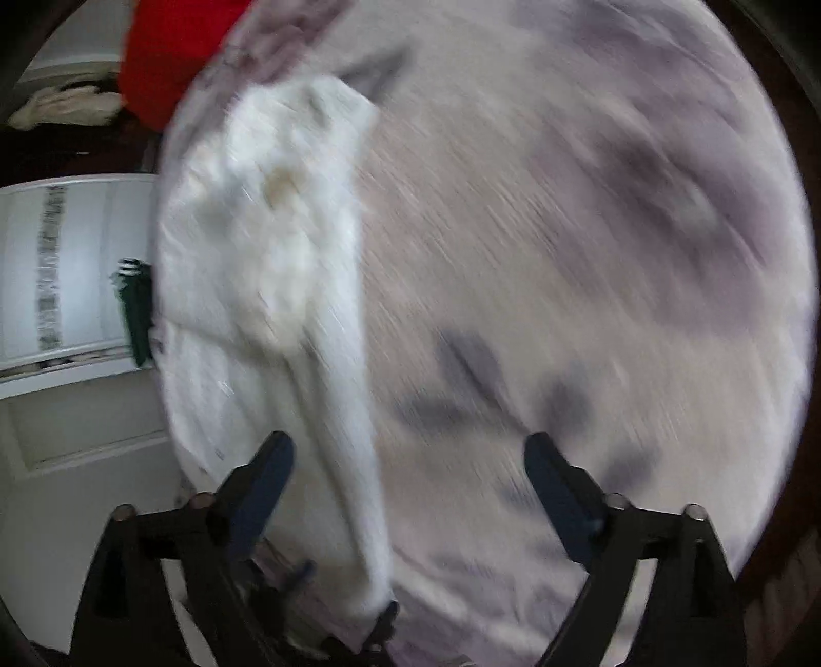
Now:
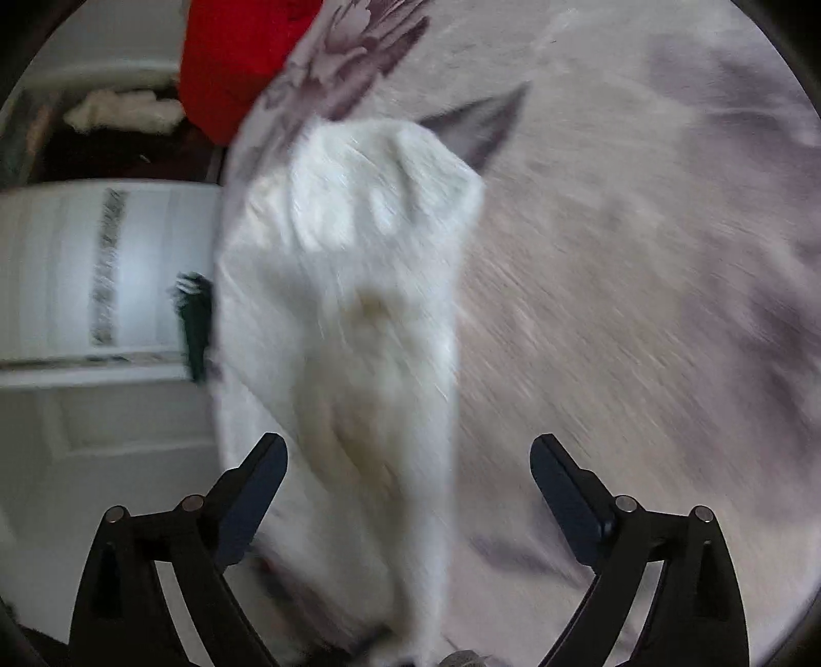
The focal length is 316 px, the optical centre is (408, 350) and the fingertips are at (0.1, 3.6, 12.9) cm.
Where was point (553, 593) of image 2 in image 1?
[479, 446]
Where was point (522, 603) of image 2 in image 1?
[456, 470]
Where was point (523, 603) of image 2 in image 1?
[457, 469]
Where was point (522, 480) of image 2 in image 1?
[419, 324]
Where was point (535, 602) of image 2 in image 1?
[468, 464]
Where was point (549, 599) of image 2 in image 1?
[478, 455]
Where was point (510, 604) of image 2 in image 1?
[445, 476]
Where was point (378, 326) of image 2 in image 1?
[292, 206]
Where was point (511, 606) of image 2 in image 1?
[447, 479]
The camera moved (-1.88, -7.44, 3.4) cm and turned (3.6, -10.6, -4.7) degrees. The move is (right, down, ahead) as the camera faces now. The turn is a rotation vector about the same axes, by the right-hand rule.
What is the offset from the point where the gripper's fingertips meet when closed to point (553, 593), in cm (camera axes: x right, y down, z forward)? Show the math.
Same point in image 1: (479, 446)
Lens distortion: too large to triangulate
Estimated depth ≈ 13.5 cm
Right of the camera ≈ 8.9 cm
Down from the camera ≈ 15.0 cm
Offset = (right, down, depth) - fingertips = (8.9, 15.0, 13.5) - (0.1, 3.6, 12.9) = (8.8, 11.4, 0.6) cm
Would the fingertips close on that exact spot? no
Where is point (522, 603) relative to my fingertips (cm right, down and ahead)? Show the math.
Same point in image 1: (456, 470)
Lens distortion: too large to triangulate
Estimated depth ≈ 14.8 cm
Right of the camera ≈ 7.5 cm
Down from the camera ≈ 16.8 cm
Offset = (right, down, depth) - fingertips = (7.5, 16.8, 14.8) - (0.1, 3.6, 12.9) = (7.4, 13.2, 1.9) cm
Would the fingertips close on that exact spot? no
